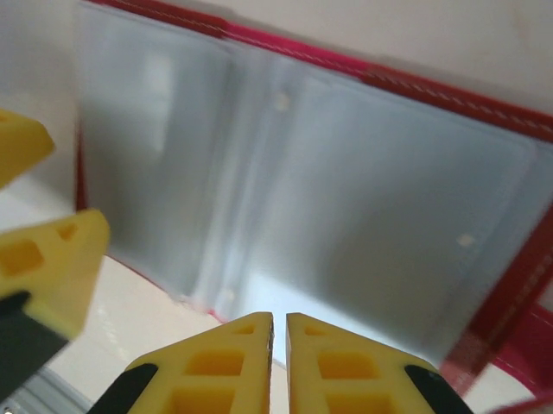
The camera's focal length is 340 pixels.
sensor-to-surface at x=240, y=241 distance: 4.6 inches
shallower of the surface at x=310, y=158 and the surface at x=194, y=317: the surface at x=310, y=158
direct distance the surface at x=154, y=15–the surface at x=349, y=161: 3.1 inches
the surface at x=83, y=15 vs the surface at x=388, y=341 nearer: the surface at x=388, y=341
distance from camera to the surface at x=349, y=161: 3.7 inches
lens-to-surface at x=154, y=15 distance: 4.3 inches
